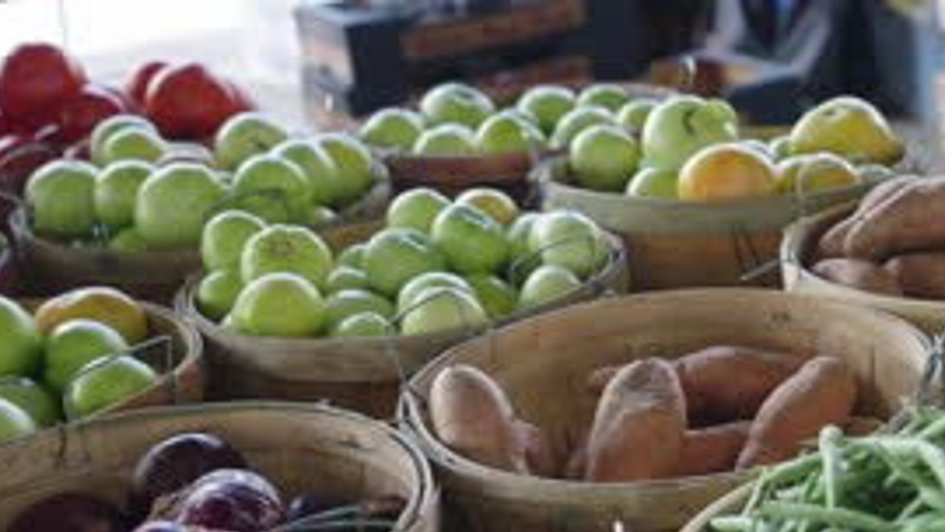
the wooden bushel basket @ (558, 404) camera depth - 1.90 metres
